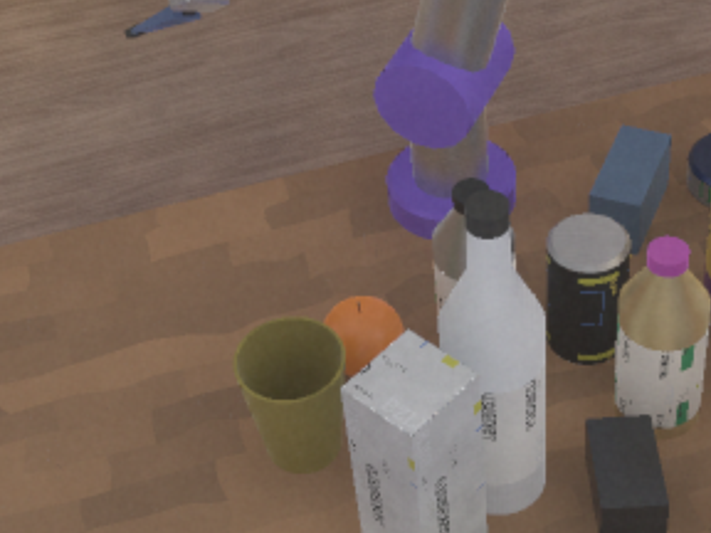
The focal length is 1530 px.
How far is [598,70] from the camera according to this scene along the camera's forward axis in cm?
176.3

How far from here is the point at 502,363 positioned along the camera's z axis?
1083 millimetres

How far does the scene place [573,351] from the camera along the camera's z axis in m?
1.297

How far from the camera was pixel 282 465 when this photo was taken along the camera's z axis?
125.3cm

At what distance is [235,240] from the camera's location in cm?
145.1

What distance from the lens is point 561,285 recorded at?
1.248 m

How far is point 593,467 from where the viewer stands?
1.185 meters

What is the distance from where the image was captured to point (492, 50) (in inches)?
51.90
